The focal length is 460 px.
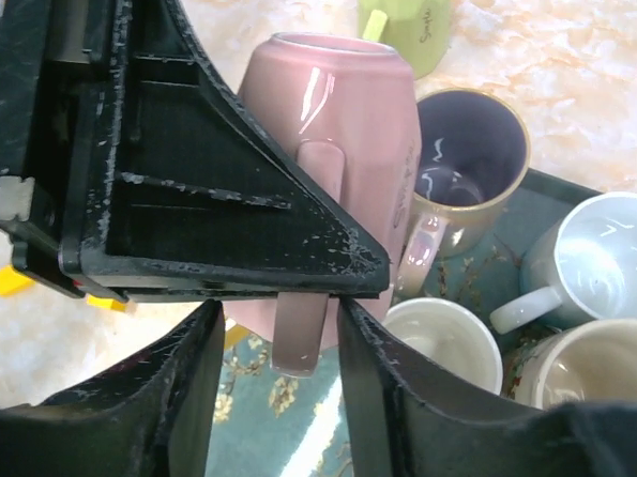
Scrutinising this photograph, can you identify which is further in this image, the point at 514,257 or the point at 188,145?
the point at 514,257

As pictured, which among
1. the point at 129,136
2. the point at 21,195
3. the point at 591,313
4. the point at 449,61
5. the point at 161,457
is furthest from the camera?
the point at 449,61

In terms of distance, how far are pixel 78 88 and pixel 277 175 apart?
0.176 ft

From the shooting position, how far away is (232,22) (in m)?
0.500

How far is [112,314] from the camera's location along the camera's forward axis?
421 mm

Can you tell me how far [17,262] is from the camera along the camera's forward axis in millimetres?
103

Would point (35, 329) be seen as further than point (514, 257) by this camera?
Yes

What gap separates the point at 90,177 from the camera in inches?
4.01

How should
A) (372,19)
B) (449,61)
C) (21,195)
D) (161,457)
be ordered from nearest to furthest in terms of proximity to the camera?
(161,457), (21,195), (372,19), (449,61)

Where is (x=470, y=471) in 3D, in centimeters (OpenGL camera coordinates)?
(1.6, -2.4, -4.8)

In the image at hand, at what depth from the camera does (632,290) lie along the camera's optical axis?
0.338 meters

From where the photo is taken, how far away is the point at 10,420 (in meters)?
0.036

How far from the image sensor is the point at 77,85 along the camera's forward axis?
0.108 meters

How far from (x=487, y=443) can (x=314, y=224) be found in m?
0.088

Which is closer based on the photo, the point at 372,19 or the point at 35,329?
the point at 372,19

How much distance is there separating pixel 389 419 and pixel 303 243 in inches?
2.39

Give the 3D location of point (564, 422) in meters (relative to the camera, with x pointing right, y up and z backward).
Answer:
(0.018, -0.013, -0.034)

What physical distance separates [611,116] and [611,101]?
0.59 inches

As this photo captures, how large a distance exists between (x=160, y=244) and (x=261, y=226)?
2.6cm

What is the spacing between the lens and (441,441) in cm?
4.9

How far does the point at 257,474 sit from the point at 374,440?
325mm

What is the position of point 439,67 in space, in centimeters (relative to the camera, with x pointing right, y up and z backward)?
(11.5, 16.4, -45.2)

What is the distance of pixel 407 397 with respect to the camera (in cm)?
7.4
